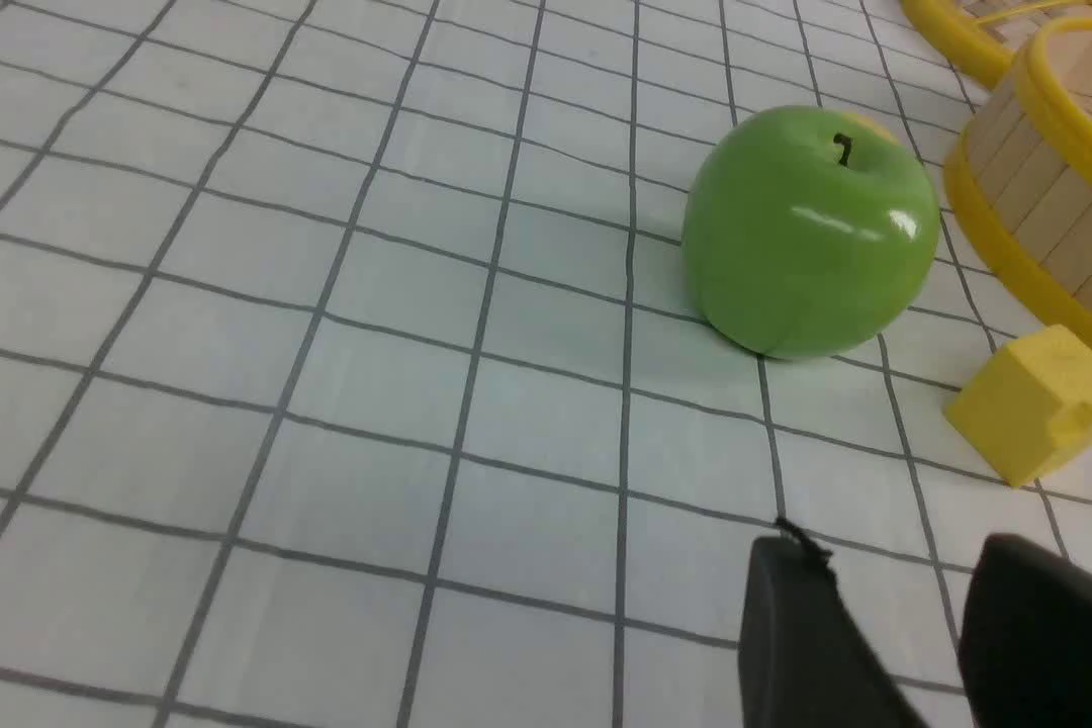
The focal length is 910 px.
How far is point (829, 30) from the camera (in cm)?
53.3
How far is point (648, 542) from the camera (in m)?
0.254
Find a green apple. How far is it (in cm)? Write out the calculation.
Position in the image: (810, 225)
Opposite edges: (685, 212), (932, 257)
Apparent size = √((932 − 685)² + (257 − 212)²) = 251 px
Physical size ≈ 7.8 cm
Distance = focal length × physical size ÷ apparent size = 910 × 7.8 ÷ 251 = 28.3 cm
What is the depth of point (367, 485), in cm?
24.1
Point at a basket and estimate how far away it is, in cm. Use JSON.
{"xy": [1062, 173], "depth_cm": 36.6}
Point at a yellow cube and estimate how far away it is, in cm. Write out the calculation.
Position in the image: (1043, 397)
Opposite edges: (994, 355), (1082, 449)
Apparent size = √((1082 − 994)² + (449 − 355)²) = 129 px
Physical size ≈ 4.1 cm
Distance = focal length × physical size ÷ apparent size = 910 × 4.1 ÷ 129 = 28.9 cm
